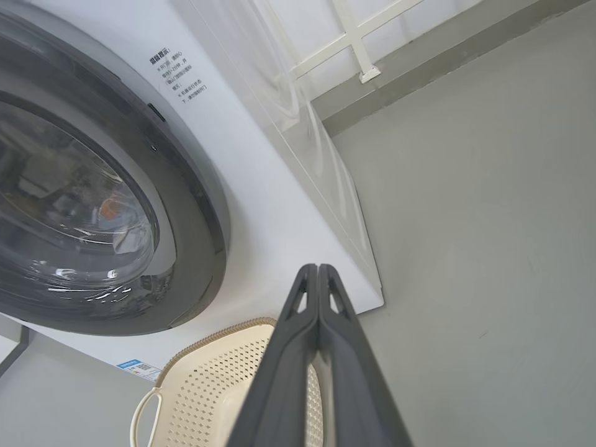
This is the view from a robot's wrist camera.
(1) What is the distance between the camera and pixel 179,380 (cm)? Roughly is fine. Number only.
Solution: 55
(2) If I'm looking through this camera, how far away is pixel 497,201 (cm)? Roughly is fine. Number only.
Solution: 54
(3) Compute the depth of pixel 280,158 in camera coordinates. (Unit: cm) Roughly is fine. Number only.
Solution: 33
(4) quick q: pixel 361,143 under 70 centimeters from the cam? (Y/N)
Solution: N
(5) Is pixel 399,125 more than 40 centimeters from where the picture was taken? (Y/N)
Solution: Y
